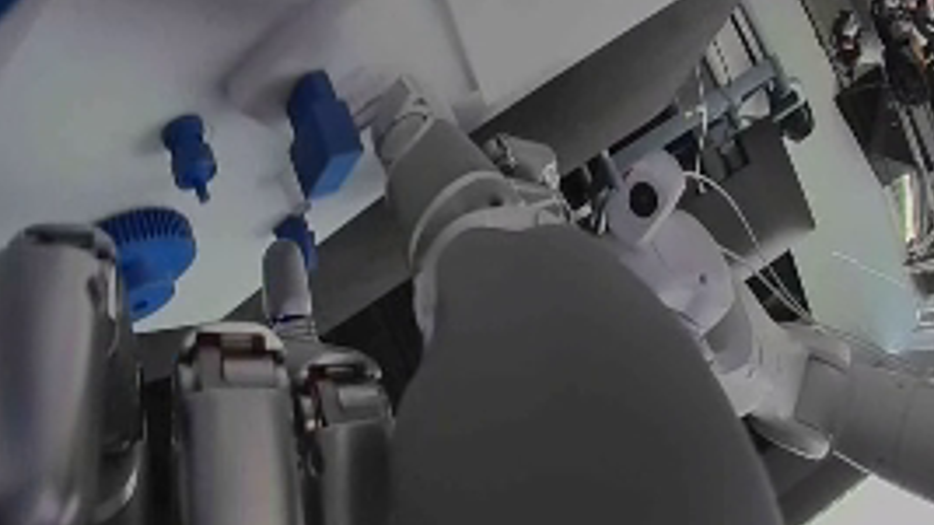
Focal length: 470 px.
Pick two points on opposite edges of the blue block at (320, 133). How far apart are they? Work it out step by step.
True span ≈ 2.0 cm
Opposite edges: (293, 143), (356, 122)
Span in pixels = √((356 − 293)² + (143 − 122)²) = 66 px
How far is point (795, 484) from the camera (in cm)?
207.0
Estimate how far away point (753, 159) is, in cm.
129.2
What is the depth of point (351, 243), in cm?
38.4
